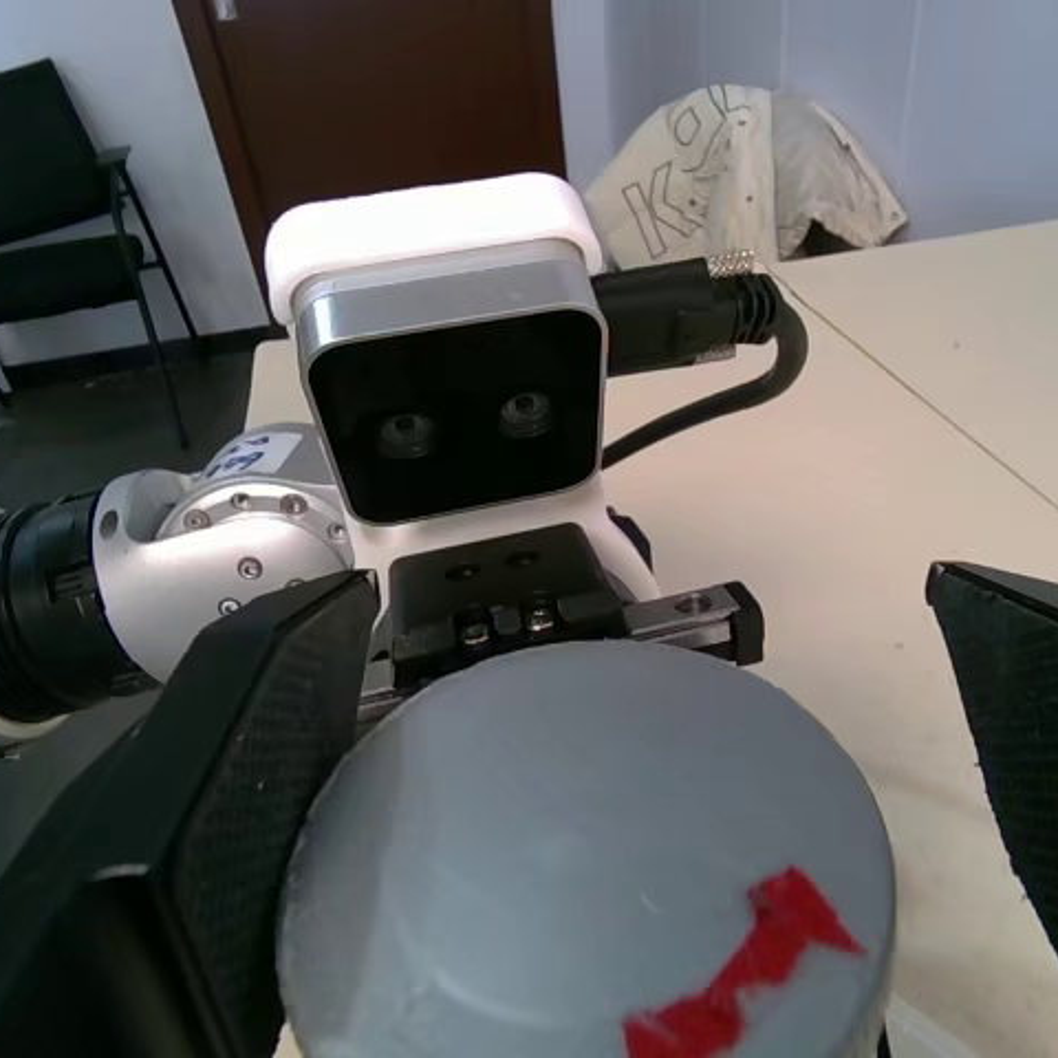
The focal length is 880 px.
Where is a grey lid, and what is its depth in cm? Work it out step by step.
Pixel: (527, 860)
Edge pixels: (298, 849), (889, 849)
Span in pixels = 889 - 298 = 591 px
Real span ≈ 4.8 cm
Distance = focal length · real span / span in pixels = 880 · 4.8 / 591 = 7.1 cm
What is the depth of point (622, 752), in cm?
7.7
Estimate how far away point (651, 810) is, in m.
0.072
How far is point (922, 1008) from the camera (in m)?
0.237
